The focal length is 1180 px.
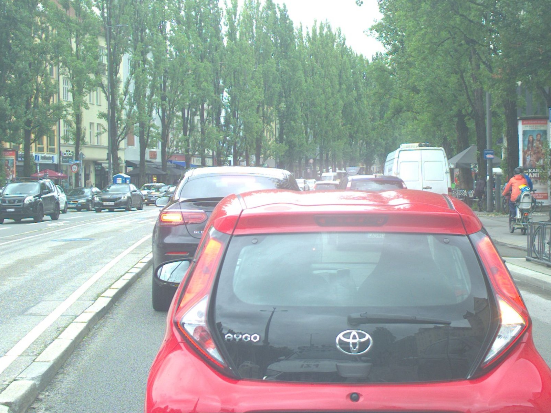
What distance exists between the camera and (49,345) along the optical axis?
9.91 m

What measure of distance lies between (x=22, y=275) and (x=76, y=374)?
7901 millimetres

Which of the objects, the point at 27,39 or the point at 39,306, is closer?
the point at 39,306

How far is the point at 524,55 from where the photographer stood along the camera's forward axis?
106 ft

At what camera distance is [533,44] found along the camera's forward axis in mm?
31769

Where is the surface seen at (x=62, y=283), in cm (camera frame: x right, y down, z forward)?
(-283, 101, 1565)

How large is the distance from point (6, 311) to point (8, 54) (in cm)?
6498

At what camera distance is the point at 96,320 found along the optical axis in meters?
11.7

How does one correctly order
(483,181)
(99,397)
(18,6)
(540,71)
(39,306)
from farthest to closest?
1. (18,6)
2. (483,181)
3. (540,71)
4. (39,306)
5. (99,397)

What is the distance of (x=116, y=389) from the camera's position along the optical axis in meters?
8.51

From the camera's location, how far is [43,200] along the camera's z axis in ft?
149

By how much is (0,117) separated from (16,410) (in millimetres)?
69270

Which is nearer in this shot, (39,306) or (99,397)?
(99,397)

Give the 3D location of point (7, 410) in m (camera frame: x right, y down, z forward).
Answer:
(-1.66, 1.25, 7.27)

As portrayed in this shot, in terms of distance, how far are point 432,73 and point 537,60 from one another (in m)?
21.4

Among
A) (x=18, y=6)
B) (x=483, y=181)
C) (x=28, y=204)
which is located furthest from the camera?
(x=18, y=6)

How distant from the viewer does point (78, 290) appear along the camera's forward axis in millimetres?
14634

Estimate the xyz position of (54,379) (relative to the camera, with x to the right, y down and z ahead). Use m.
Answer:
(-1.59, 1.23, 8.47)

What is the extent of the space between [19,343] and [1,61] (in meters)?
67.3

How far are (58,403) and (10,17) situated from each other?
71206 millimetres

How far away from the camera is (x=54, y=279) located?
1623 centimetres

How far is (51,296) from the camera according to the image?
13.9 m

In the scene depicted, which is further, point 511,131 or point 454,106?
point 454,106
